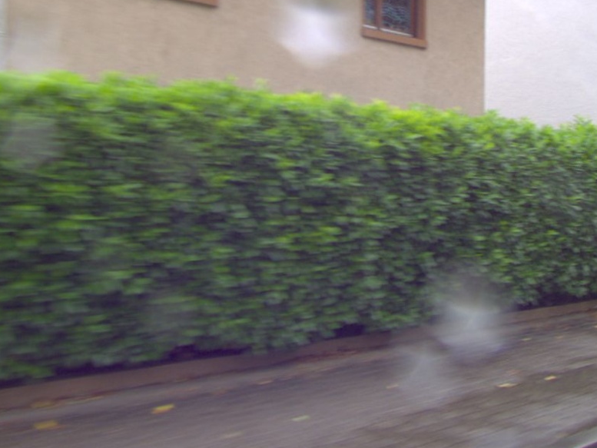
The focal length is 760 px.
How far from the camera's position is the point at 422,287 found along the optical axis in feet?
23.6

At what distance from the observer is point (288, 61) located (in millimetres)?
12136

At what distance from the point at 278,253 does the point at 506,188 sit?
3076 mm

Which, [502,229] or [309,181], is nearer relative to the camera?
[309,181]

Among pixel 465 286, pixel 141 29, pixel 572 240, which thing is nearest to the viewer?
pixel 465 286

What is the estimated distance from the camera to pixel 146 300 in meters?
5.30

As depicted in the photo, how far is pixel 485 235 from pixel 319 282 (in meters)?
2.29

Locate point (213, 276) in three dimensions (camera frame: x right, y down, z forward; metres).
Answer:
(-0.62, 0.37, 5.59)

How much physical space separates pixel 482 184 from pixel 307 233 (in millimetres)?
2337

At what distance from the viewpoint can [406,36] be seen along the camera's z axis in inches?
546

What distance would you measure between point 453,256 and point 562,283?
2.10 metres

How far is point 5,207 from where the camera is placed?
4.62 meters

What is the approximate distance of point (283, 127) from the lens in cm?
611

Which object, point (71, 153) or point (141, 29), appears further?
point (141, 29)

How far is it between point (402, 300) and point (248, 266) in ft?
6.16

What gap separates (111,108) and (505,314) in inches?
199

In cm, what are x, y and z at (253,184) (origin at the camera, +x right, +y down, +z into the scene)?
(-35, -30, 580)

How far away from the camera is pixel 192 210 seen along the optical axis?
546 cm

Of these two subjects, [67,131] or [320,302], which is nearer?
[67,131]

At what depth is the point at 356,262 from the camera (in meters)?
6.51

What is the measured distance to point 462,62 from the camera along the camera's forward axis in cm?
1508

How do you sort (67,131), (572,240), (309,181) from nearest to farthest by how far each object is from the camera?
1. (67,131)
2. (309,181)
3. (572,240)

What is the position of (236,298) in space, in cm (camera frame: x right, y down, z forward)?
(-48, 55, 591)
